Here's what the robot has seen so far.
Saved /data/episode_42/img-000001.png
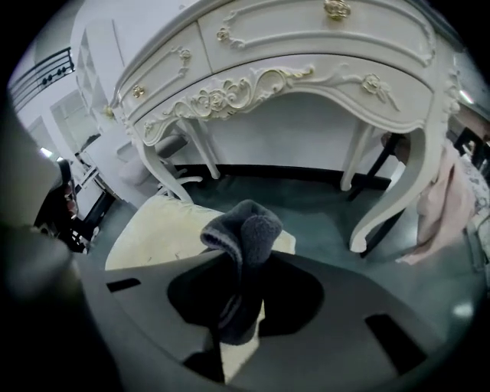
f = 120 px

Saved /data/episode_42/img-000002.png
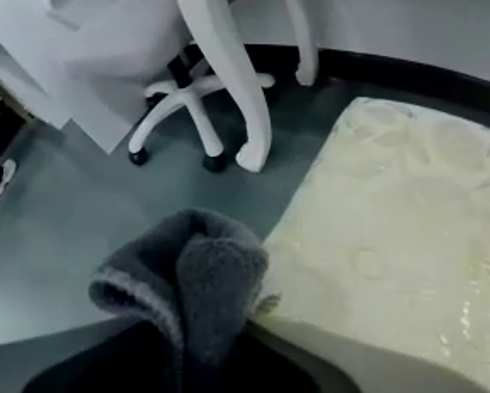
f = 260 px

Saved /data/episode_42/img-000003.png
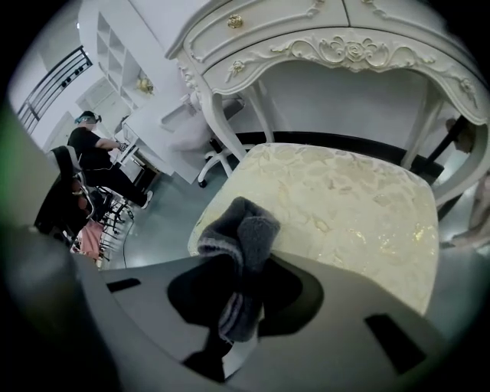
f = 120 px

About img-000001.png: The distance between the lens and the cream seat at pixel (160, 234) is 15.8 centimetres.
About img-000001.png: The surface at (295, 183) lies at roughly 74.7 centimetres from the camera.
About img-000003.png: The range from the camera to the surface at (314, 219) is 10.7 centimetres.
